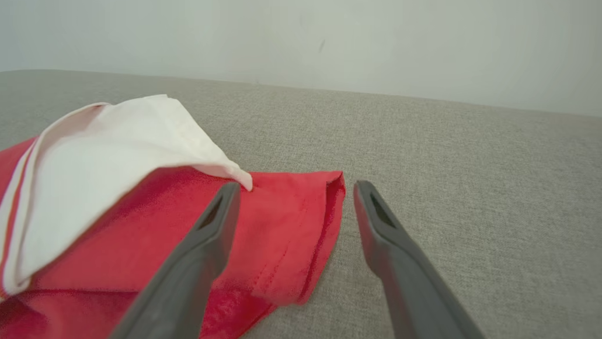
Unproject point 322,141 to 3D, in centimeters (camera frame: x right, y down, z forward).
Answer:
(1.8, -2.4, 23.6)

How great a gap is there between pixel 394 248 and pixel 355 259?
0.07m

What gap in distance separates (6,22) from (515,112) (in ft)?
3.06

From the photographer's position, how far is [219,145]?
236 millimetres

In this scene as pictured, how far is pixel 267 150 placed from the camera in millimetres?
228

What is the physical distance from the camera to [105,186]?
13.7cm

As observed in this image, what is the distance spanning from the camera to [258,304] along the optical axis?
0.13 metres

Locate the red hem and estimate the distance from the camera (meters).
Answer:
(306, 231), 0.152 meters

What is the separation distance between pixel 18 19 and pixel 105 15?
0.793 feet

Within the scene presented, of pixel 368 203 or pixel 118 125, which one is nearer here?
pixel 368 203

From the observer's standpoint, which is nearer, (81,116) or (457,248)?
(457,248)

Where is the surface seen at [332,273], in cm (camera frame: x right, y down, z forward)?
(1.6, 5.4, 14.5)

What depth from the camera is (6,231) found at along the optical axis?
12.3 centimetres

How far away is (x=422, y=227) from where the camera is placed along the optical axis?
0.536ft

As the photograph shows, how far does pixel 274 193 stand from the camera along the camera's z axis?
17.7cm

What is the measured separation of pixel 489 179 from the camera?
0.626 ft

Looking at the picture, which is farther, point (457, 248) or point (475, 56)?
point (475, 56)

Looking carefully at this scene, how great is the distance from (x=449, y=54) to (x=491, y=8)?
0.07 meters
